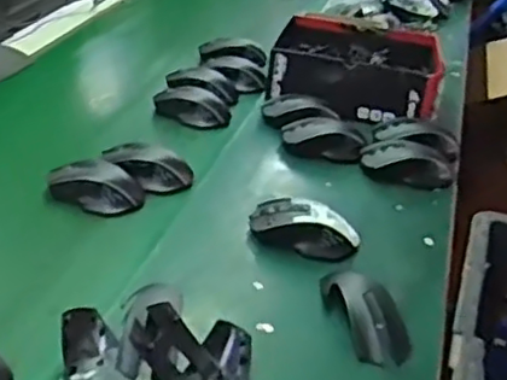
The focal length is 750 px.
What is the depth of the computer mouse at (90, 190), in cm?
90.5
